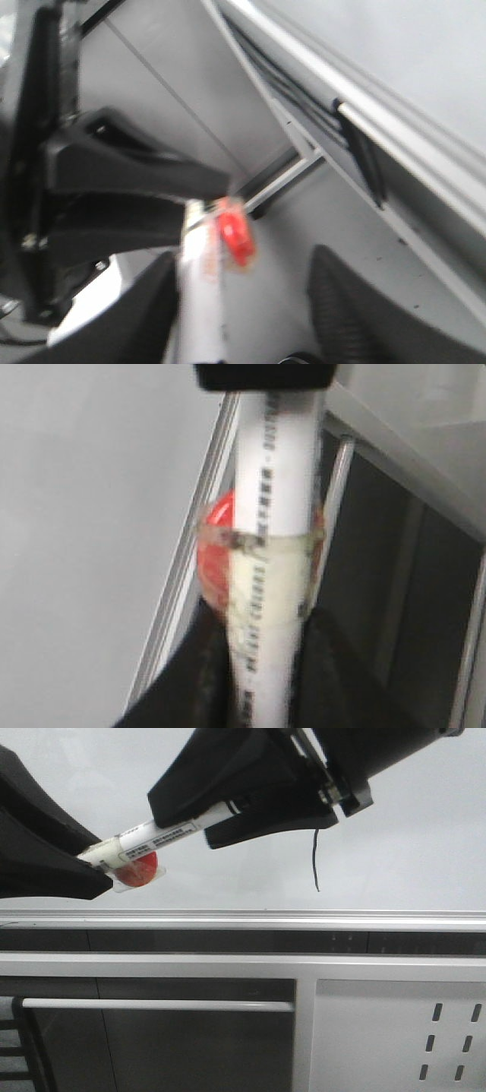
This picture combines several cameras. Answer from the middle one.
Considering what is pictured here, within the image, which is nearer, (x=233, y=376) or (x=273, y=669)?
(x=233, y=376)

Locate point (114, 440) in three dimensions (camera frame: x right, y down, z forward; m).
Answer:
(-0.077, -0.063, 0.353)

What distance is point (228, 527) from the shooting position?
0.336 feet

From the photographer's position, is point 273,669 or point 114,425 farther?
point 114,425

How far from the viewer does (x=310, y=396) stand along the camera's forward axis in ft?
0.28

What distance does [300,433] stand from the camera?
8.8 cm

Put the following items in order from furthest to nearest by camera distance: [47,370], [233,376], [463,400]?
1. [463,400]
2. [47,370]
3. [233,376]

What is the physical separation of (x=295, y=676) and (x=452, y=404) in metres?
0.42

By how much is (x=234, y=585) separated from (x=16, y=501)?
25.1 centimetres

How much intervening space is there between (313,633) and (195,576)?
16.9cm

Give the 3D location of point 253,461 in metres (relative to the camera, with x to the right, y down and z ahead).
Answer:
(0.002, -0.013, 0.091)

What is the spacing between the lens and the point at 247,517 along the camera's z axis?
95 mm

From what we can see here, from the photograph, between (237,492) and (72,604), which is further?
(72,604)

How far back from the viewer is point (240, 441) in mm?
92

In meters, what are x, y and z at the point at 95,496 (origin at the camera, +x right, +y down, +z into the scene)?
(-0.085, -0.029, 0.349)

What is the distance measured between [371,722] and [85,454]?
29.4 centimetres

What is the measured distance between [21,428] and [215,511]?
0.24 meters

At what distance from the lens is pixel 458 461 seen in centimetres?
48.6

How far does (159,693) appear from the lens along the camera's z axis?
84 millimetres

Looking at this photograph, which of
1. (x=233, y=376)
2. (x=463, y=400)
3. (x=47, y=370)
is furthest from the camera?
(x=463, y=400)

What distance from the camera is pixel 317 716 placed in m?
0.09

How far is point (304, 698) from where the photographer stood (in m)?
0.10
